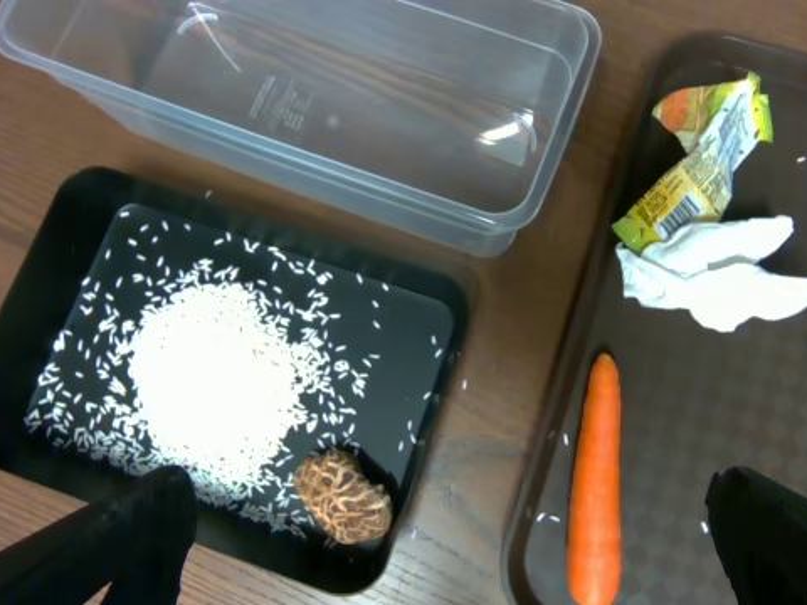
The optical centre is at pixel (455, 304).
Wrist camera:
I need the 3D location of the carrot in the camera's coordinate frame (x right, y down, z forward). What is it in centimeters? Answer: (8.0, 10.2, 31.4)
